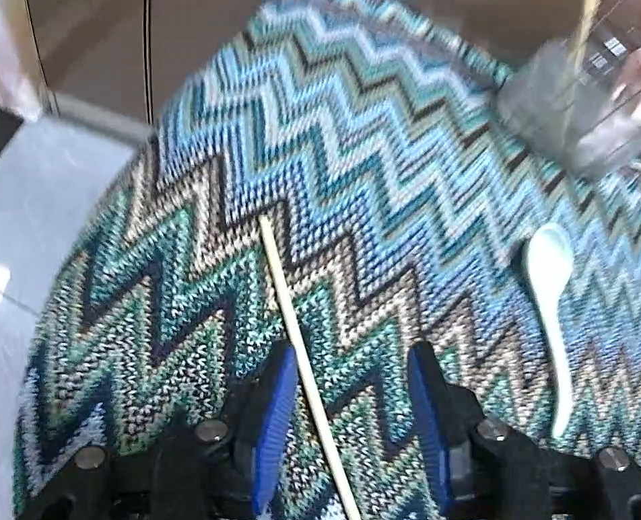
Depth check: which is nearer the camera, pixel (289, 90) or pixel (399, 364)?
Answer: pixel (399, 364)
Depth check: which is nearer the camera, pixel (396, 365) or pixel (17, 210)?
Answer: pixel (396, 365)
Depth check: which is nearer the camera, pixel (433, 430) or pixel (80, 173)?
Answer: pixel (433, 430)
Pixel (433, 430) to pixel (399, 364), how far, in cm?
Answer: about 14.1 centimeters
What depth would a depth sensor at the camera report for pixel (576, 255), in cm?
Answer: about 29.3 centimeters
